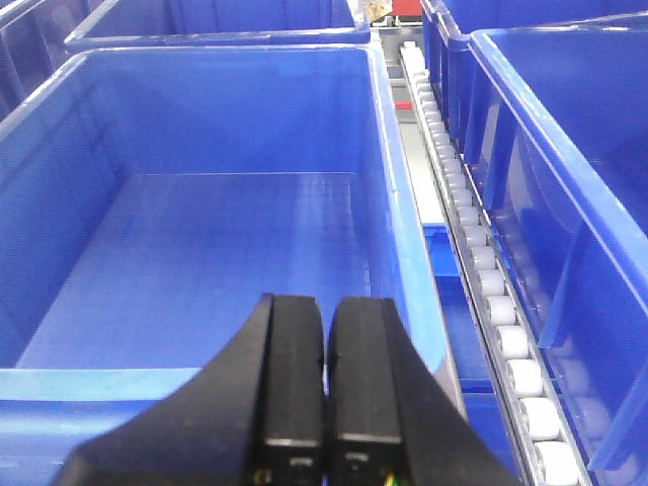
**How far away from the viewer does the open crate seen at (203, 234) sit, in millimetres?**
528

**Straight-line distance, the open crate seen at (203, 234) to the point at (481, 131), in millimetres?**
324

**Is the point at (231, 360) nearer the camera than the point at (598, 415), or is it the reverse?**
point at (231, 360)

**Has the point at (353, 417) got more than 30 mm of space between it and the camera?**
Yes

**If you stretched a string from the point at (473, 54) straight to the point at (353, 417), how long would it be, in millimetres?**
518

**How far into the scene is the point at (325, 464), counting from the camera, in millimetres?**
81

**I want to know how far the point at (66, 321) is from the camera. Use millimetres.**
435

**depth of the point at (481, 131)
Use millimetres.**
556

